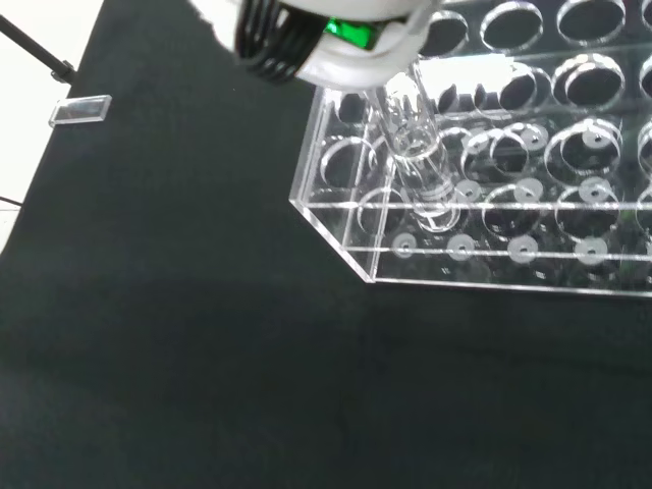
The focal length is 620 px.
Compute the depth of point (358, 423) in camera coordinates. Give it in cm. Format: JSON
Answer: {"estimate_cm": 24.2}
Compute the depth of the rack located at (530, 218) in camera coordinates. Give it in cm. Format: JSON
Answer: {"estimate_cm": 24.6}
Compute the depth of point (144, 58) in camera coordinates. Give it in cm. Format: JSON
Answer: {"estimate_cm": 39.3}
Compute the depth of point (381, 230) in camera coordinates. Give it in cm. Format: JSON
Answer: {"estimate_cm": 26.6}
